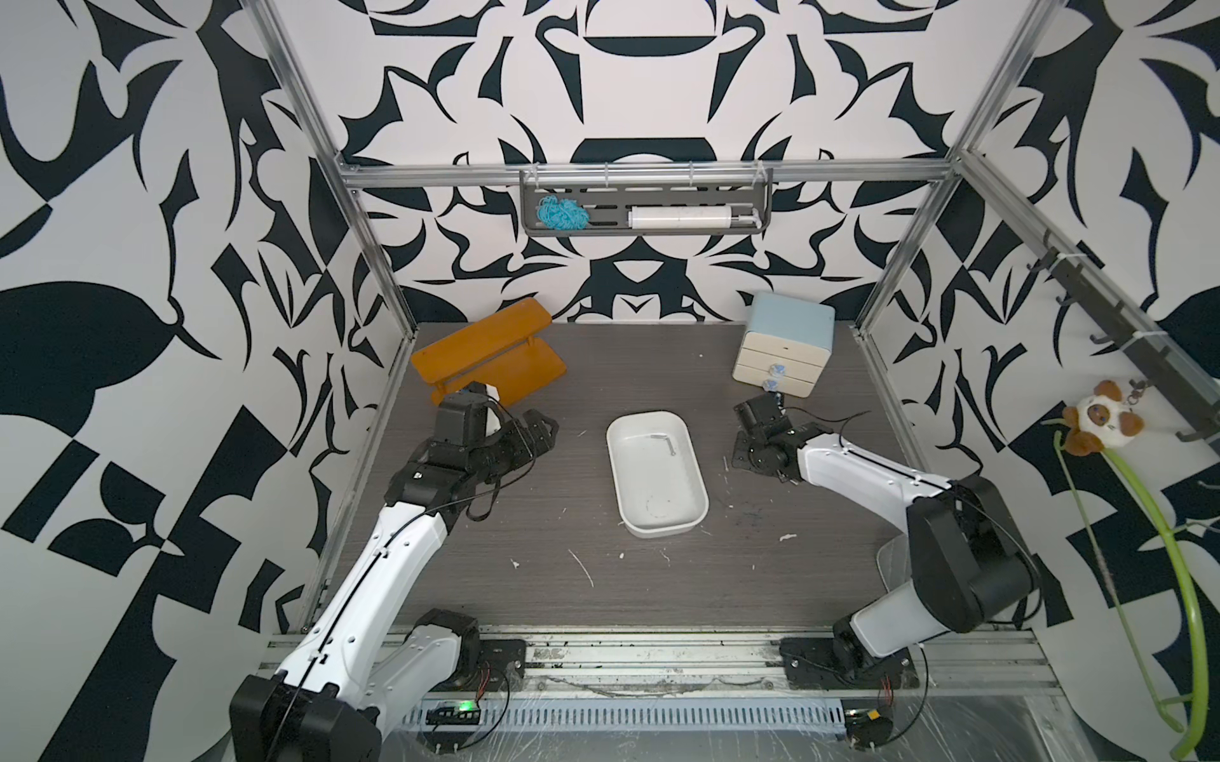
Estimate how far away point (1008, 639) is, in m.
0.79
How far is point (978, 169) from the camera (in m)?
0.86
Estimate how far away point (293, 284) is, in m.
0.83
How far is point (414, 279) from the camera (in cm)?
115.4
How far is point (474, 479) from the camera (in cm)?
58.9
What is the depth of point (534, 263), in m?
1.13
